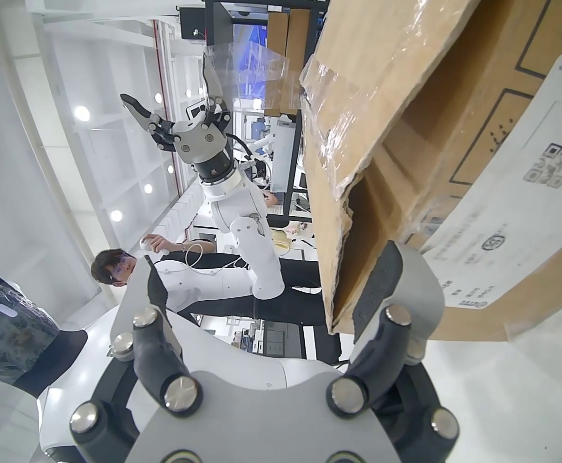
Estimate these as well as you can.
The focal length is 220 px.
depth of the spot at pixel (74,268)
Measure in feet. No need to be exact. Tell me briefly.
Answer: Looks like 12 feet.
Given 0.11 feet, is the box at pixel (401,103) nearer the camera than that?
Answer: No.
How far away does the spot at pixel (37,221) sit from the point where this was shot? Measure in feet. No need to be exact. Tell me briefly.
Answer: Maybe 10 feet.
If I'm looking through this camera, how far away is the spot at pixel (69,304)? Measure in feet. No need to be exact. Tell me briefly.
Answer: Somewhere near 11 feet.
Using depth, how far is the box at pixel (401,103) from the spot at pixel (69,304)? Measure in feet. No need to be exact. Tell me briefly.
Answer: Best guess: 16 feet.
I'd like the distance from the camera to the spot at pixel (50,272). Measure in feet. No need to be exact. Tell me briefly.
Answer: Roughly 10 feet.
